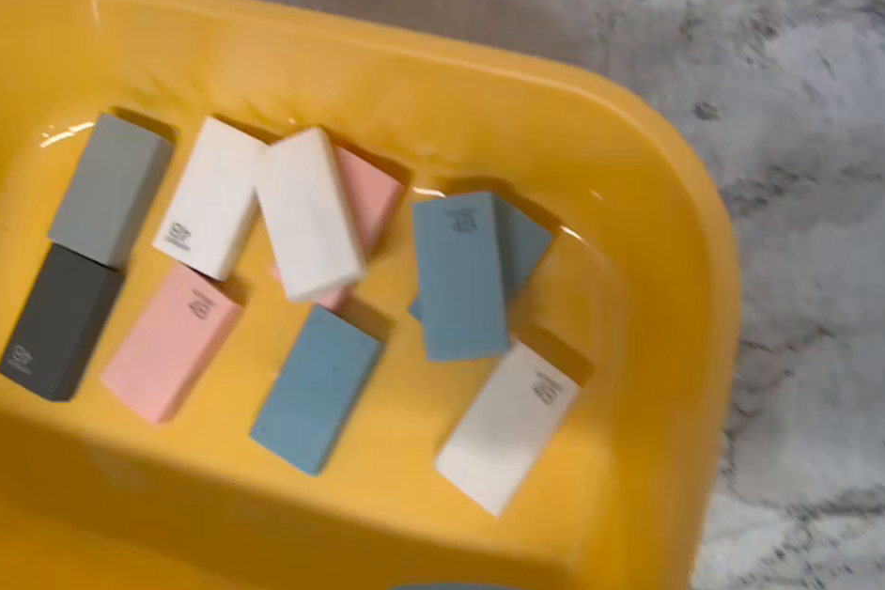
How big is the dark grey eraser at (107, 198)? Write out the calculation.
Actual span ≈ 4.5 cm
Opposite edges: (83, 255), (138, 126)
Span in the image = √((138 − 83)² + (255 − 126)²) = 140 px
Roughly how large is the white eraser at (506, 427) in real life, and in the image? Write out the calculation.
Actual span ≈ 4.4 cm
Opposite edges: (464, 491), (549, 364)
Span in the image = √((549 − 464)² + (491 − 364)²) = 153 px
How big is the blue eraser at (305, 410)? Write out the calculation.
Actual span ≈ 4.4 cm
Opposite edges: (282, 458), (348, 324)
Span in the image = √((348 − 282)² + (458 − 324)²) = 149 px
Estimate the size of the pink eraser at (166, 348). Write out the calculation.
Actual span ≈ 4.5 cm
Opposite edges: (129, 405), (210, 284)
Span in the image = √((210 − 129)² + (405 − 284)²) = 146 px
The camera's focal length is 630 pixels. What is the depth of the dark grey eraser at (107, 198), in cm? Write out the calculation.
Depth = focal length × actual span ÷ span in the image = 630 × 4.5 ÷ 140 = 20.2 cm
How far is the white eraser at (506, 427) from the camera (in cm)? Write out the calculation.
Depth = focal length × actual span ÷ span in the image = 630 × 4.4 ÷ 153 = 18.1 cm
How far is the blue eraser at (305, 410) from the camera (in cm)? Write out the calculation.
Depth = focal length × actual span ÷ span in the image = 630 × 4.4 ÷ 149 = 18.6 cm
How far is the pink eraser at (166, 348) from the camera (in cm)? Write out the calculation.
Depth = focal length × actual span ÷ span in the image = 630 × 4.5 ÷ 146 = 19.4 cm
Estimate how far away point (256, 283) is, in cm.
21.2
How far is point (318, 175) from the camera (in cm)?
19.0
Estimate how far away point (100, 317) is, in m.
0.21
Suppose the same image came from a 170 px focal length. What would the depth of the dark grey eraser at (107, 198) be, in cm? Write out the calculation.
Depth = focal length × actual span ÷ span in the image = 170 × 4.5 ÷ 140 = 5.5 cm
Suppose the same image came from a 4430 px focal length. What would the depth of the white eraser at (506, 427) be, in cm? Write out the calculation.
Depth = focal length × actual span ÷ span in the image = 4430 × 4.4 ÷ 153 = 127.4 cm
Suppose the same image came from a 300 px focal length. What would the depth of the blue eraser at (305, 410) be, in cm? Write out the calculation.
Depth = focal length × actual span ÷ span in the image = 300 × 4.4 ÷ 149 = 8.9 cm
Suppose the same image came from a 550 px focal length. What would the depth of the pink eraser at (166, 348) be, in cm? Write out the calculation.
Depth = focal length × actual span ÷ span in the image = 550 × 4.5 ÷ 146 = 17.0 cm
